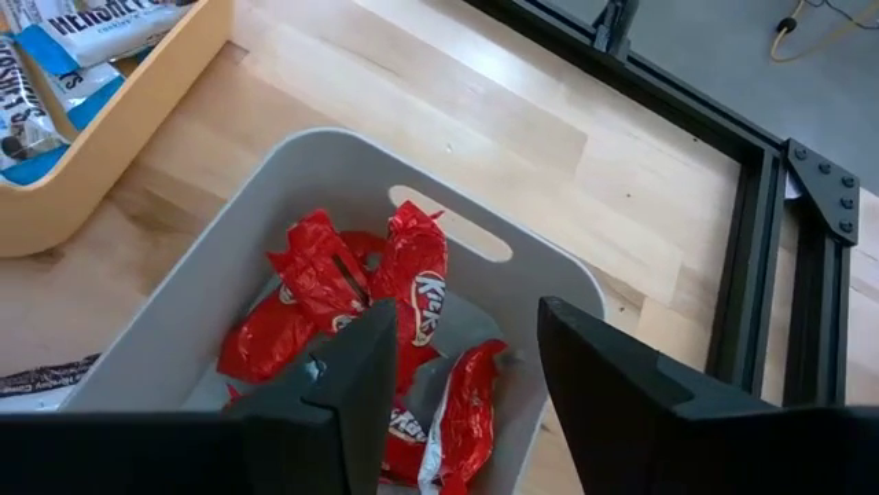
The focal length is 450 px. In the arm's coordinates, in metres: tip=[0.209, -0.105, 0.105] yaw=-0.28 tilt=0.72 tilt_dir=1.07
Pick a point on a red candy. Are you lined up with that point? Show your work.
Red candy: at (407, 281)
Spot straight below the gripper: (423, 356)
Gap right in the image ≈ -0.009 m
Gap up in the image ≈ 0.029 m
Image right, in the arm's axes = (cos(yaw), sin(yaw)) = (cos(-0.28), sin(-0.28)) = (0.961, -0.276)
Image up, in the arm's axes = (-sin(yaw), cos(yaw)) = (0.276, 0.961)
Move = gap right × image right + gap up × image up = -0.009 × (0.961, -0.276) + 0.029 × (0.276, 0.961) = (-0.001, 0.030) m
New position = tip + move = (0.209, -0.105) + (-0.001, 0.030) = (0.208, -0.075) m
Distance to move = √((-0.001)² + 0.030²) = 0.030 m
Lined up (within 0.02 m)? 0.030 ≥ 0.02, so no
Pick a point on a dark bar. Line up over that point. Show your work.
Dark bar: at (739, 334)
Spot straight below the gripper: (423, 356)
Gap right in the image ≈ 0.189 m
Gap up in the image ≈ 0.020 m
Image right, in the arm's axes = (cos(yaw), sin(yaw)) = (cos(-0.28), sin(-0.28)) = (0.961, -0.276)
Image up, in the arm's axes = (-sin(yaw), cos(yaw)) = (0.276, 0.961)
Move = gap right × image right + gap up × image up = 0.189 × (0.961, -0.276) + 0.020 × (0.276, 0.961) = (0.187, -0.033) m
New position = tip + move = (0.209, -0.105) + (0.187, -0.033) = (0.396, -0.138) m
Distance to move = √(0.187² + (-0.033)²) = 0.190 m
Lined up before moving (within 0.02 m)? 0.190 ≥ 0.02, so no
